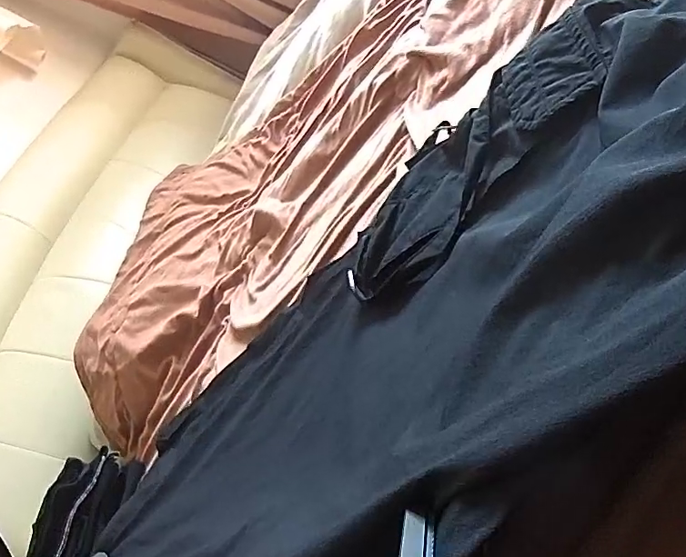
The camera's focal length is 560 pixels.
The spot at (x=610, y=382) or the spot at (x=607, y=268), which one's closer? Answer in JSON.
=> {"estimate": "spot at (x=610, y=382)"}
Would the spot at (x=505, y=462) be more than 20 centimetres from the camera in this shot? Answer in JSON.
=> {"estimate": false}
what is distance of the spot at (x=453, y=517) to the camera
Give it in centimeters. Answer in JSON.
=> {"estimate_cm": 10.5}
Please estimate how far the spot at (x=453, y=517) lies from the spot at (x=505, y=462). Give it in centimeters. Answer in JSON.
=> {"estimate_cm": 1.6}
What depth would a depth sensor at the camera report for the spot at (x=678, y=204), in centimeters? Answer in JSON.
=> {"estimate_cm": 10.2}
Can you estimate how far the spot at (x=607, y=268) is from the spot at (x=678, y=204), in centimeters? Answer in JSON.
=> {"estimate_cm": 2.1}
